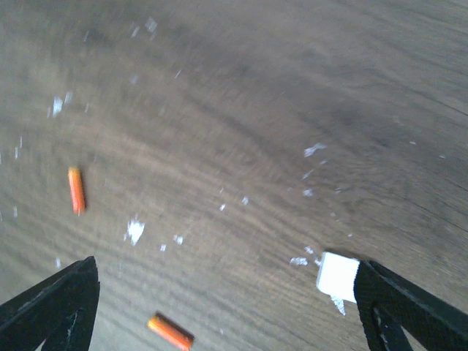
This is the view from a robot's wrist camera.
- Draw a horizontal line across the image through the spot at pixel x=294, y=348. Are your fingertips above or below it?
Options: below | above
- above
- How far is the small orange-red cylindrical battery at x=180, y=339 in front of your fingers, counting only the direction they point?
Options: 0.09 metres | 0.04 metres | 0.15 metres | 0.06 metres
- 0.09 metres
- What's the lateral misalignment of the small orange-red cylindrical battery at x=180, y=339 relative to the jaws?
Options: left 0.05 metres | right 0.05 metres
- left 0.05 metres
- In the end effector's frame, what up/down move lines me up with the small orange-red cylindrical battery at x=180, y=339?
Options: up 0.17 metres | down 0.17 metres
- down 0.17 metres
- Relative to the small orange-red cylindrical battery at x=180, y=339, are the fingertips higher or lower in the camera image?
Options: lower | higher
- higher
